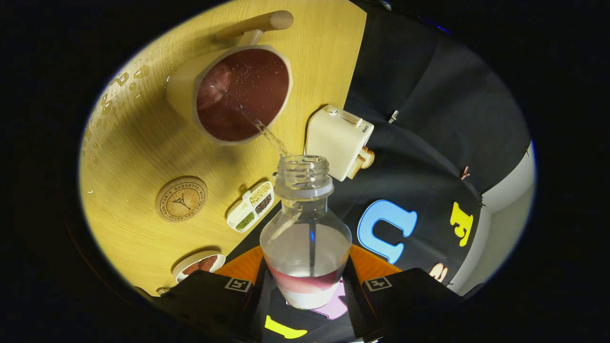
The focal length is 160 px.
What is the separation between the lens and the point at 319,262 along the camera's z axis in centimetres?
8.1

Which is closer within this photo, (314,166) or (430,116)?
(314,166)

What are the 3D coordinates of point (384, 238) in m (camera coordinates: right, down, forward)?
(0.363, 0.353, 0.592)

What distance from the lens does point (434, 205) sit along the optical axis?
2.255ft

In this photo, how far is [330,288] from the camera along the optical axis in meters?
0.093

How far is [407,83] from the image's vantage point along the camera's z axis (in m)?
0.690

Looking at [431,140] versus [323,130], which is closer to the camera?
[323,130]

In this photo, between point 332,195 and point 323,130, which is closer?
point 323,130

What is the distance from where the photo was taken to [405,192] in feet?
2.367

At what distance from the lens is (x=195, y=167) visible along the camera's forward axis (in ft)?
0.610

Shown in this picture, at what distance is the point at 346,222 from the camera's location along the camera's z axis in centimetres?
63.0

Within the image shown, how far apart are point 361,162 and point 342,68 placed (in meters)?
0.356

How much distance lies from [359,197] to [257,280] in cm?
68.5

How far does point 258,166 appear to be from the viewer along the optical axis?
34.8 cm

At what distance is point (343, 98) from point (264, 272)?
0.657m

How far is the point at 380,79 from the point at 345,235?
112.1cm

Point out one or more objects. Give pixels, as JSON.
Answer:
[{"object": "cream cup", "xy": [241, 95]}]

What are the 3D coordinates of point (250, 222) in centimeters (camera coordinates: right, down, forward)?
(-14.4, 15.1, 37.0)
